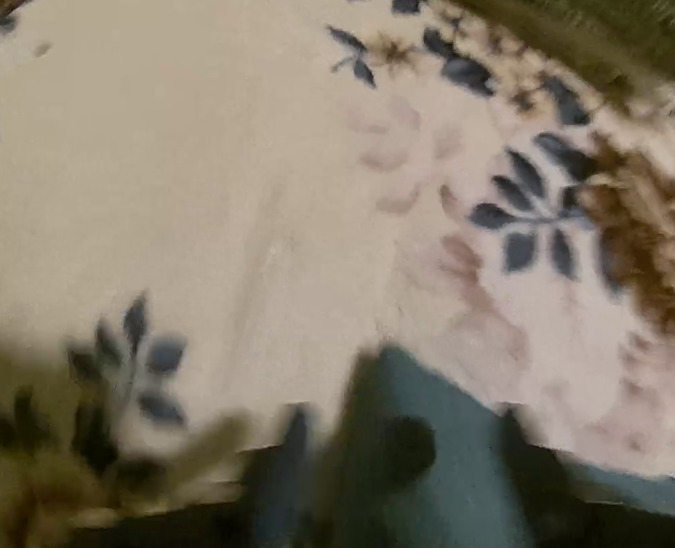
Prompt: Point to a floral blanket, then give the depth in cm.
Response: (176, 192), 16.9 cm

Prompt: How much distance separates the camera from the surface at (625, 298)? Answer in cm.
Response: 21.0 cm.

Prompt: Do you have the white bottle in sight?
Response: No.

